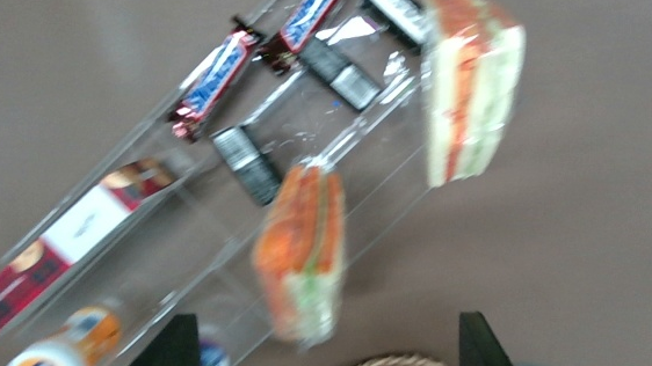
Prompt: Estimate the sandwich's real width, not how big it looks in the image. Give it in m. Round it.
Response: The width across the sandwich works out to 0.06m.

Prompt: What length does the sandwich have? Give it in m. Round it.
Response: Measured along its longest side, the sandwich is about 0.14m.

